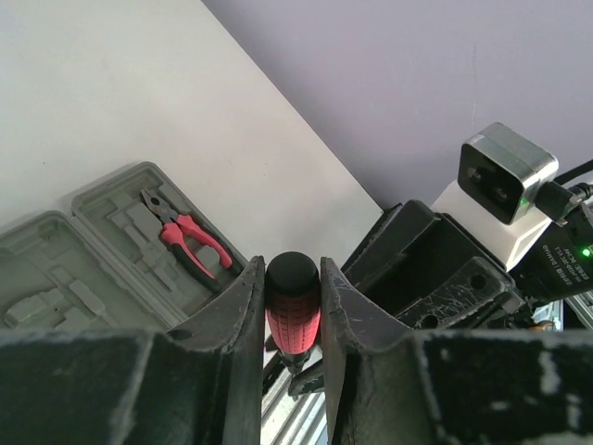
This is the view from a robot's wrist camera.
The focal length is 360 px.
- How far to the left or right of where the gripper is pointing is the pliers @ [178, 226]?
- Left 15.0 cm
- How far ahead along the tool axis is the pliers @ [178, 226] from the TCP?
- 20.8 cm
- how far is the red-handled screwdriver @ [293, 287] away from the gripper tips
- 2.4 cm
